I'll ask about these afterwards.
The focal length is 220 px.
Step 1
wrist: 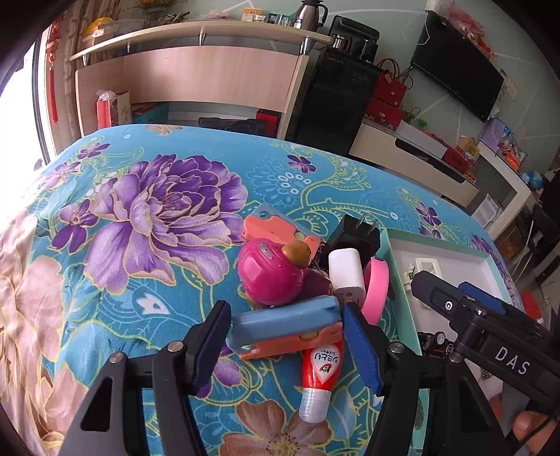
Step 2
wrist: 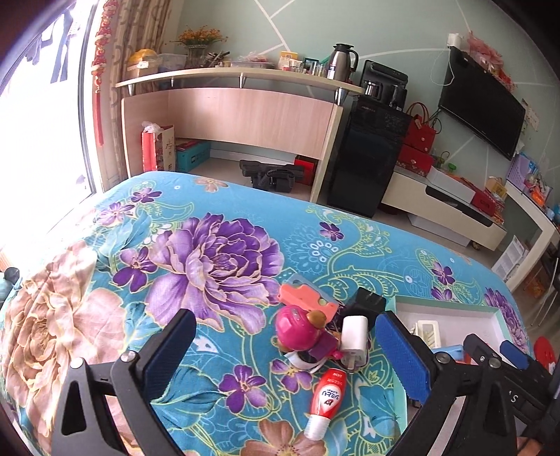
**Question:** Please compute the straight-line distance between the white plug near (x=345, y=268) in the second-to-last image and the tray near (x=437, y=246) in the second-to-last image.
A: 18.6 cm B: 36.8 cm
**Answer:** A

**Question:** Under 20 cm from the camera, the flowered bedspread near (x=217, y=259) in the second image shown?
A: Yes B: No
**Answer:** B

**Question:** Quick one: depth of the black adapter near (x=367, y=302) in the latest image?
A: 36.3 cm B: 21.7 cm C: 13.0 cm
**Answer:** B

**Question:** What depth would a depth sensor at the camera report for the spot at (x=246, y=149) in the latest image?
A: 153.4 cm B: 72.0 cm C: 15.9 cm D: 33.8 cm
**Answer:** A

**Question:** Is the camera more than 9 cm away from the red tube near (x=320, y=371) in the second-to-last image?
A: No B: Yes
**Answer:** B

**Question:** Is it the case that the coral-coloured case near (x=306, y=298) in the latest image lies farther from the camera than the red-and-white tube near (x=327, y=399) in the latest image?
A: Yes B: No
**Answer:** A

